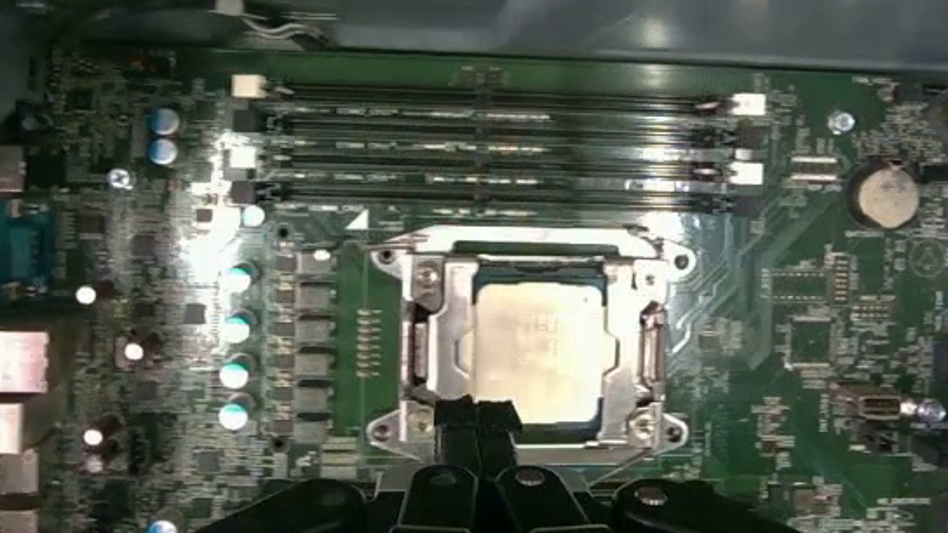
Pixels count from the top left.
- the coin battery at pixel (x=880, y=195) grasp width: 2.3 centimeters.
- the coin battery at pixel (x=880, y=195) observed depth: 22.1 centimeters.
